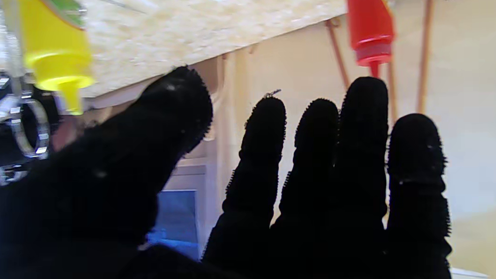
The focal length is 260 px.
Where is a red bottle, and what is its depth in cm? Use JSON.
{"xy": [368, 18], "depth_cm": 25.8}
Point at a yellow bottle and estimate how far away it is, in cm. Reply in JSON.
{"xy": [53, 42], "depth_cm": 19.0}
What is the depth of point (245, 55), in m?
0.572
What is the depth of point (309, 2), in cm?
39.8
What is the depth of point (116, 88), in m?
0.768
